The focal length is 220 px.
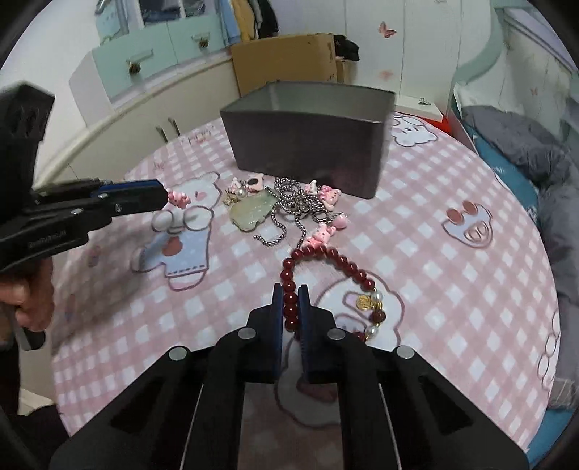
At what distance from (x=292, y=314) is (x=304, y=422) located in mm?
62

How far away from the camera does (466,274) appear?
0.118 meters

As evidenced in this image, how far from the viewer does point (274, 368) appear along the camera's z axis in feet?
0.216

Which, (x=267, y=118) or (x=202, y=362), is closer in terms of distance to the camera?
(x=202, y=362)

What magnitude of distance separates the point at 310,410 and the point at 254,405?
1.16 inches

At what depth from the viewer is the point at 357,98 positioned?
18.9 cm

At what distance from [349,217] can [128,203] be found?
0.157 meters

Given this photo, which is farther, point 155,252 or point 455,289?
point 155,252

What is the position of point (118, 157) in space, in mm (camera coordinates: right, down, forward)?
(-553, -254, 536)

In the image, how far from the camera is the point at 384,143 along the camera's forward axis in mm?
144

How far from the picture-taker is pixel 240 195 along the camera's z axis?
7.31 inches

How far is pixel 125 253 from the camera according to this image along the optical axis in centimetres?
17.0

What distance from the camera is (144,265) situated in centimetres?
16.0

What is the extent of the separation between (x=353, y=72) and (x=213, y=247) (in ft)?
5.426

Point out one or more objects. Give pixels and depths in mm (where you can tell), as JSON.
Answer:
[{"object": "dark red bead bracelet", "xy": [326, 275]}, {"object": "open grey metal box", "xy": [308, 145], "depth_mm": 161}, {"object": "silver ball chain", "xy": [293, 210]}, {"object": "pale green jade pendant", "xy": [252, 213], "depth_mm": 168}]

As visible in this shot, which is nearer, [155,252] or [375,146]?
[375,146]

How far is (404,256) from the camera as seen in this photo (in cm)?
13.6

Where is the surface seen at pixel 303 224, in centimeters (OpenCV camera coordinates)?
(1.1, -0.8, 16.5)
